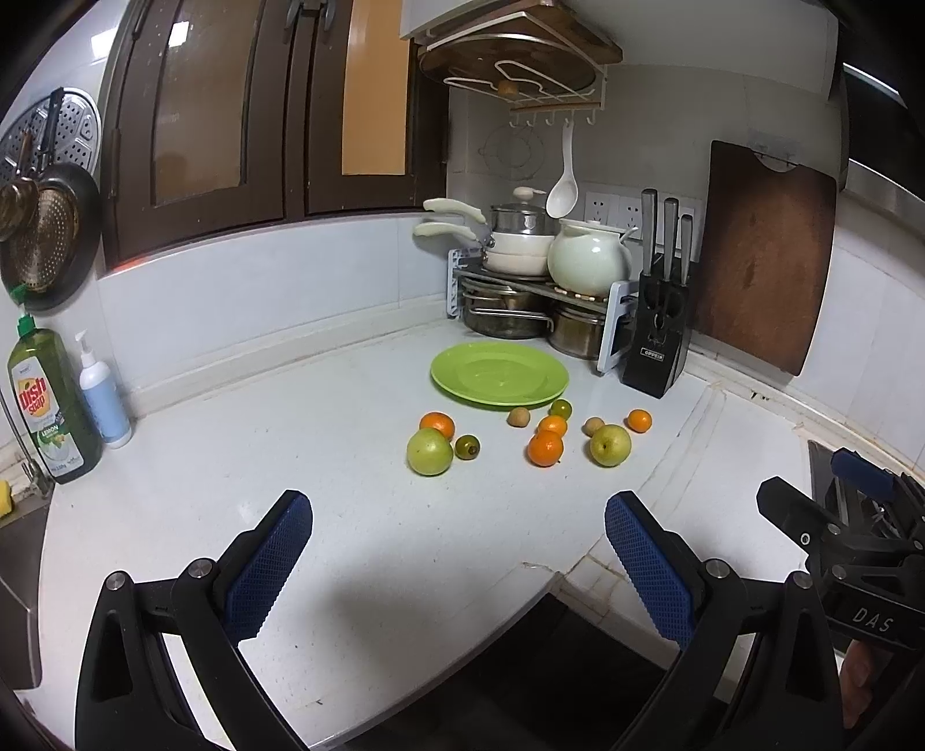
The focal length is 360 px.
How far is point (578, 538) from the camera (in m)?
0.303
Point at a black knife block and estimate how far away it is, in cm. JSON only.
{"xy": [657, 356], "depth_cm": 52.4}
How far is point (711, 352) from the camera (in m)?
0.598
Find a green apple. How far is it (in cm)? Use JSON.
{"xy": [611, 444], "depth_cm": 37.6}
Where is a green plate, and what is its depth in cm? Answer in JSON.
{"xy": [499, 374], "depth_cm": 59.0}
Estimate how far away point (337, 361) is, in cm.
62.5
